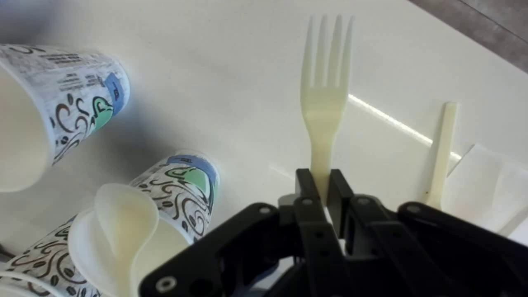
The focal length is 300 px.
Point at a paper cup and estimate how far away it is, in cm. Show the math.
Pixel: (180, 182)
Edges: (159, 161), (211, 212)
Size in pixels = sqrt((211 - 159)**2 + (212 - 161)**2) = 73 px
Real size ~ 6.1 cm
Distance from the camera = focal length * real size / size in pixels = 300 * 6.1 / 73 = 25.1 cm
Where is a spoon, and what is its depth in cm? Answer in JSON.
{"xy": [127, 213], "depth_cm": 17.5}
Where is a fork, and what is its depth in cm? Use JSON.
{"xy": [327, 109], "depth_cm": 18.5}
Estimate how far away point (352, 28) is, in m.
0.23
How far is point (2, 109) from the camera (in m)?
0.16
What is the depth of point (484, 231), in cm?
10.7
